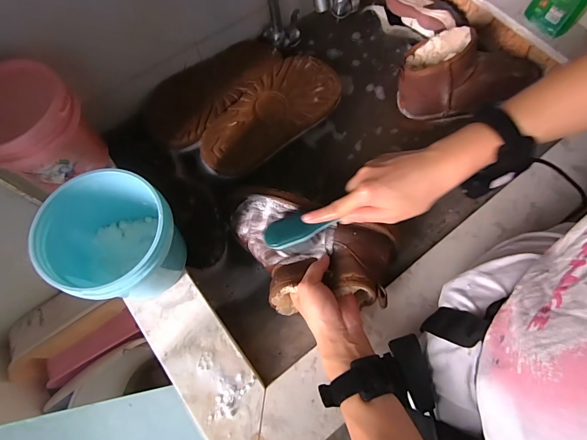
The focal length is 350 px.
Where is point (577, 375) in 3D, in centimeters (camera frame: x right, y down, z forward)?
(13.5, 7.4, 16.4)

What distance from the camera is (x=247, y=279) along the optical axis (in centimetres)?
49.9

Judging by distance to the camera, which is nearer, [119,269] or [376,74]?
[119,269]

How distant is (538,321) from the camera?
0.205 m

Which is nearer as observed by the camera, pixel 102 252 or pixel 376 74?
pixel 102 252

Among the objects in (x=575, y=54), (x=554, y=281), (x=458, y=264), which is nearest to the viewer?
(x=554, y=281)

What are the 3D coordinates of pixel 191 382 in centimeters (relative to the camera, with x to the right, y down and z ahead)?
(-11.3, 17.9, 38.1)

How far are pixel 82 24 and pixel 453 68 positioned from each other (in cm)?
54.0

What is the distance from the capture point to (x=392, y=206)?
356 mm

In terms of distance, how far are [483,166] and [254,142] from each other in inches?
13.54

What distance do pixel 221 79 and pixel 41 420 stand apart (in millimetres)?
548

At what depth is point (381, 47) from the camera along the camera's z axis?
66.7cm

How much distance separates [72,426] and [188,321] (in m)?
0.146

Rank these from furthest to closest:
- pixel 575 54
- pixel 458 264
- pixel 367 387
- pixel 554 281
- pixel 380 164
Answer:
1. pixel 575 54
2. pixel 458 264
3. pixel 380 164
4. pixel 367 387
5. pixel 554 281

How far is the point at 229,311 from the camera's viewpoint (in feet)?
1.565

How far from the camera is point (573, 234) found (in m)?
0.238

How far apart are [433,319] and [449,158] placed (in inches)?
6.61

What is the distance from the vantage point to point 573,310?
0.186 meters

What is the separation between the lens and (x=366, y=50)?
66.2 centimetres

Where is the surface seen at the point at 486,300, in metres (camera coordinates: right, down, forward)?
(0.181, 0.076, 0.325)

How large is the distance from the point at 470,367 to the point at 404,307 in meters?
0.108

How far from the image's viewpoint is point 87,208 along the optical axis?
0.378 m

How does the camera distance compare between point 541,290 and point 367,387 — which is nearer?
point 541,290
